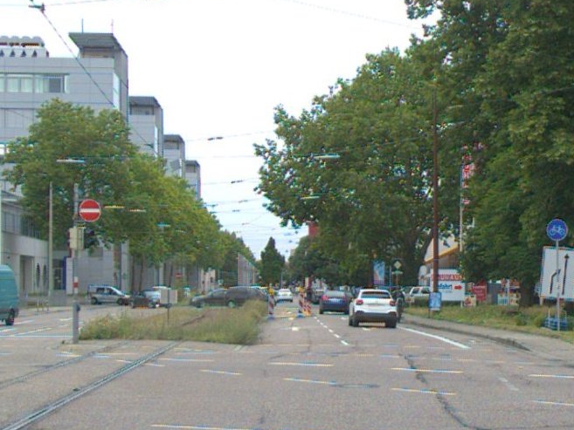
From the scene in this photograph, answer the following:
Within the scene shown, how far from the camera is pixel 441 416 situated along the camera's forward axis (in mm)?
17359

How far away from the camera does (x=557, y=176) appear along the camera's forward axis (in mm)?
61050

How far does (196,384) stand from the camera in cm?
2311

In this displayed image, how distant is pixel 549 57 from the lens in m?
61.4

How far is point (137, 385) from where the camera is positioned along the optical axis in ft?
76.4

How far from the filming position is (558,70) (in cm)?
5949

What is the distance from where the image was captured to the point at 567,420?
16.6 metres

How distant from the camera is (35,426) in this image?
16.2 metres
